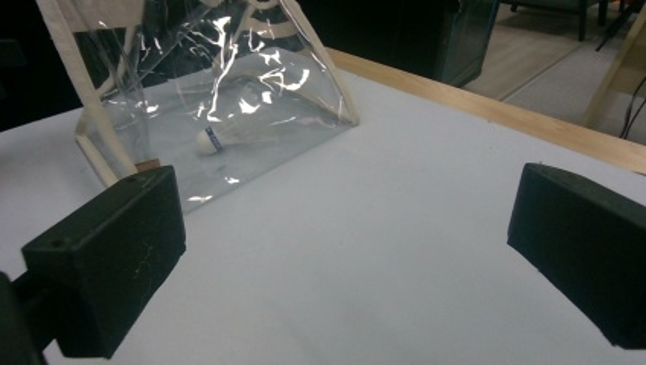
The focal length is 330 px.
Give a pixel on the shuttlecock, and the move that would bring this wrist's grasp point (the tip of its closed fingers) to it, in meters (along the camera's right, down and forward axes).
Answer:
(229, 137), offset (-0.115, -0.058, 0.266)

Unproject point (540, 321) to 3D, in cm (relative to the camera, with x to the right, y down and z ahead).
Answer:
(13.6, 8.7, 20.5)

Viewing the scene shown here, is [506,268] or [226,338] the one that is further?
[506,268]

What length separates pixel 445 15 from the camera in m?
1.392

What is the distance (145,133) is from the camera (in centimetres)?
40.5

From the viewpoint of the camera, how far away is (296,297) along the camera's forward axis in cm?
22.3

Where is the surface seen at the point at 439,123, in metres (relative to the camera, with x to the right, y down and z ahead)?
(0.136, -0.068, 0.384)

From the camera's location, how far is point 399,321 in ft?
0.681

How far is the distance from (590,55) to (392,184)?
2885mm

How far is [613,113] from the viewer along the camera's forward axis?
1.409 m

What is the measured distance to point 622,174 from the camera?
307 millimetres

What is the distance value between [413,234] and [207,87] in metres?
0.338

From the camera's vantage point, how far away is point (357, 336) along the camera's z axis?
0.201 metres

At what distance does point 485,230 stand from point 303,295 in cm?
15.2

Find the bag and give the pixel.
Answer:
(229,92)

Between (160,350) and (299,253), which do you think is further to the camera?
(299,253)

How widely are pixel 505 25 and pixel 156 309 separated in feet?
11.630

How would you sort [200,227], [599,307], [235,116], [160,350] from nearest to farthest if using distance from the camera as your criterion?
[599,307] < [160,350] < [200,227] < [235,116]

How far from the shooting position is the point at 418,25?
53.93 inches
